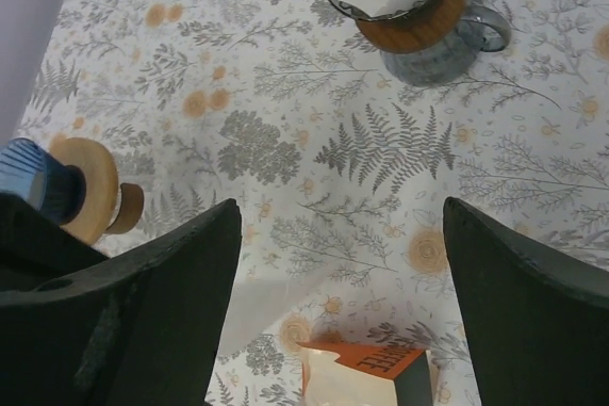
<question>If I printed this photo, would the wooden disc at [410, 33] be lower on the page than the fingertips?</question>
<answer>Nope</answer>
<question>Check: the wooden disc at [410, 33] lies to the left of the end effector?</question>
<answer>Nope</answer>
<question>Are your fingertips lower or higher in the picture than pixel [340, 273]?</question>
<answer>Higher</answer>
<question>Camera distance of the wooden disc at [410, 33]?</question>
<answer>348 millimetres</answer>
